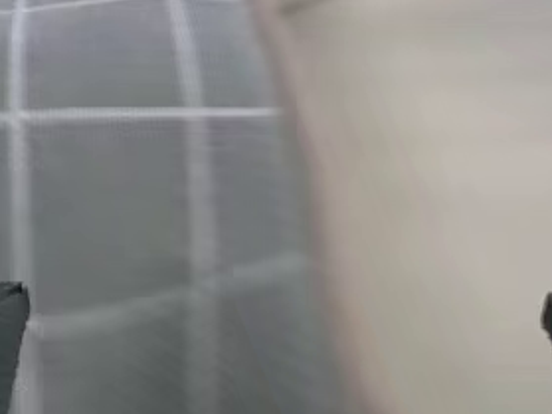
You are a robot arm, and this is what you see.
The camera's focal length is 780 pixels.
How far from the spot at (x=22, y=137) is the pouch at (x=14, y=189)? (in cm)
Looks like 1.4 centimetres.
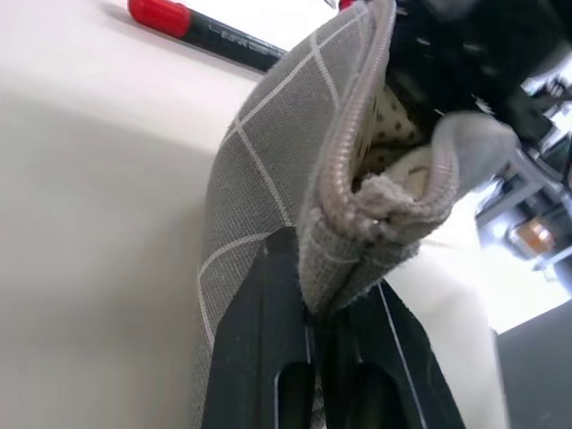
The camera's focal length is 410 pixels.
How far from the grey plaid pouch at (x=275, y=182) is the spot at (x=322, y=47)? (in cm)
Looks like 3.9 centimetres.
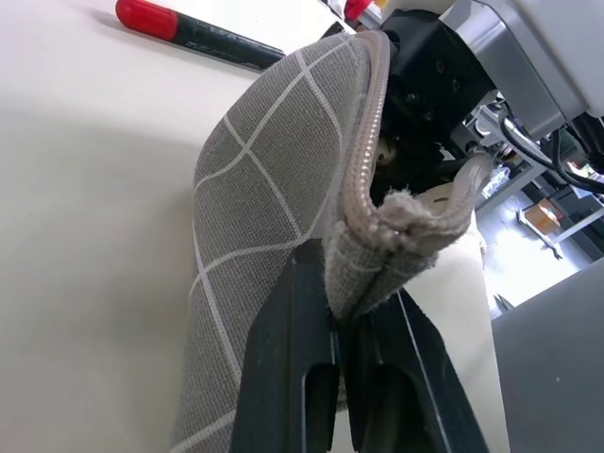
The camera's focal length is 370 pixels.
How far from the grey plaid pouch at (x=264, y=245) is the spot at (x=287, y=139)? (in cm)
Looks like 3.6 centimetres.
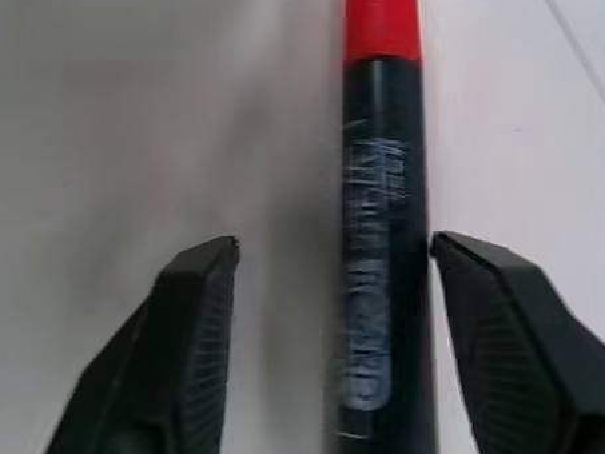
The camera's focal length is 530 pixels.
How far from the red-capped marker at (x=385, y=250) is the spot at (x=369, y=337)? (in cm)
Looks like 1.6 centimetres.
